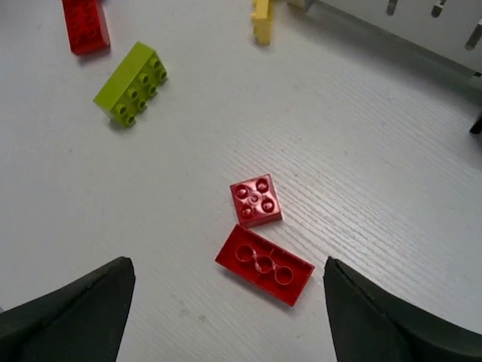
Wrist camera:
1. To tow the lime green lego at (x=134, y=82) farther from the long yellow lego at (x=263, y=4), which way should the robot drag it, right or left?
Left
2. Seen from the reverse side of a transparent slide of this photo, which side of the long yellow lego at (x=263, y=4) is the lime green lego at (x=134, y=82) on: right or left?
Right
